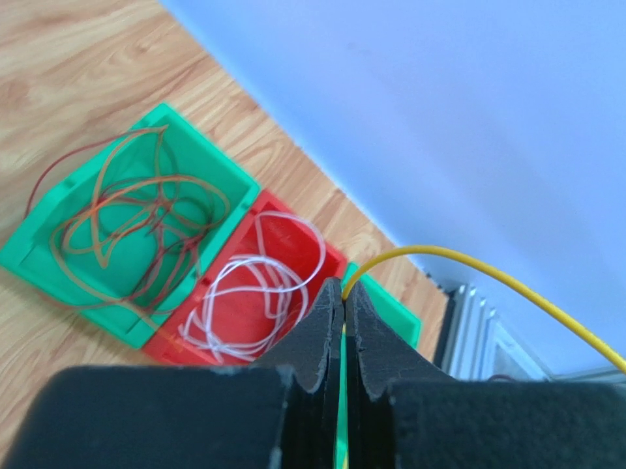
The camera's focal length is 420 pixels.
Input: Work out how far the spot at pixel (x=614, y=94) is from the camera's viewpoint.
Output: about 46.1 centimeters
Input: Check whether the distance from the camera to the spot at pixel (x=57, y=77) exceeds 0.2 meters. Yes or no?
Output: yes
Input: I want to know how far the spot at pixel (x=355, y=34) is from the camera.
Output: about 54.9 centimeters
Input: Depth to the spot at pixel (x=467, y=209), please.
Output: about 63.4 centimeters
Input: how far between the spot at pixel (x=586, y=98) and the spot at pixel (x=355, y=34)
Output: about 29.5 centimeters
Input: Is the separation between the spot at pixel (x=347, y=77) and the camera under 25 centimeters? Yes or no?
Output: no
